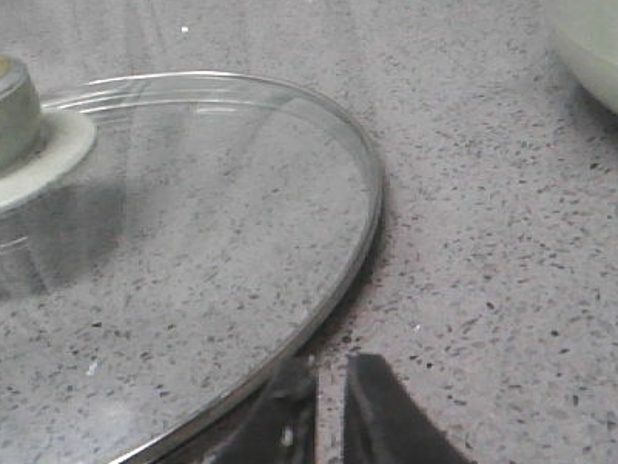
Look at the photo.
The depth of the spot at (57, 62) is 43 cm.
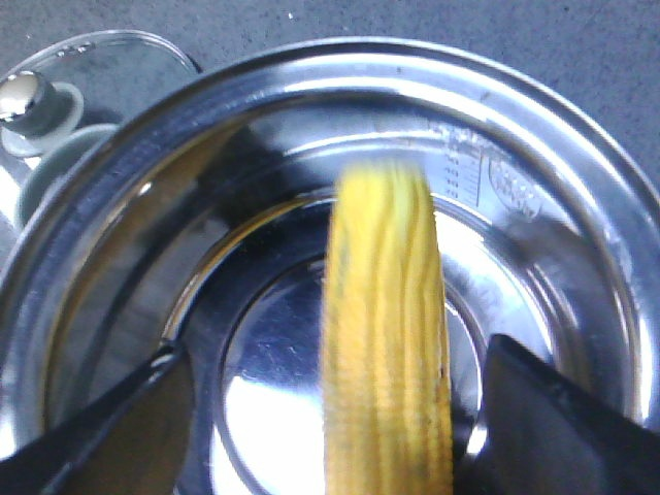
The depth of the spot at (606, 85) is 34 cm.
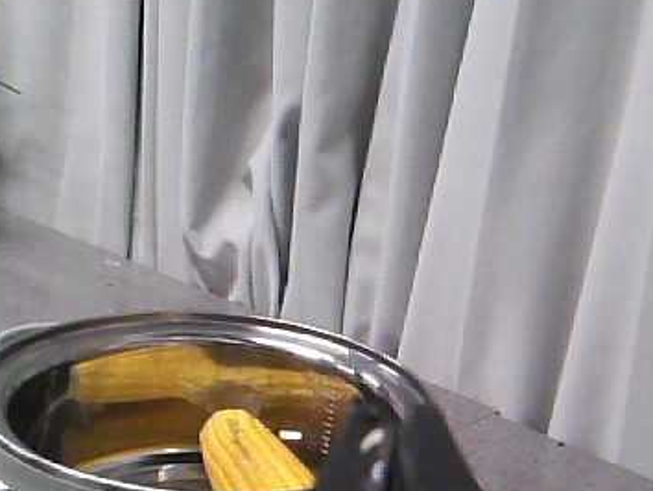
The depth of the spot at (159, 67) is 109 cm.
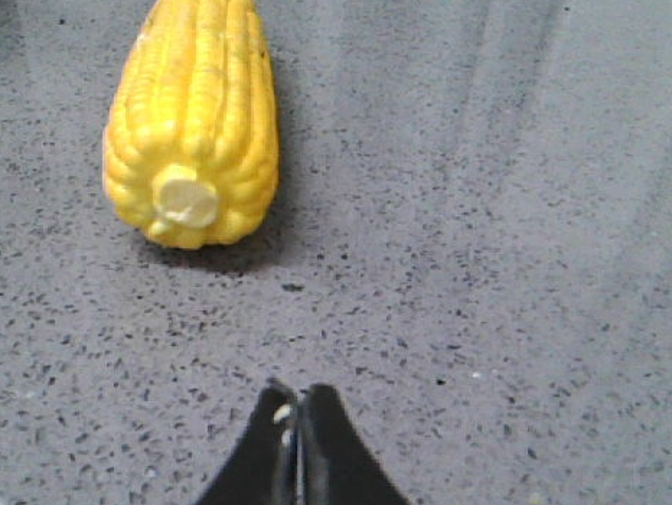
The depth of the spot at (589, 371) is 19 cm.
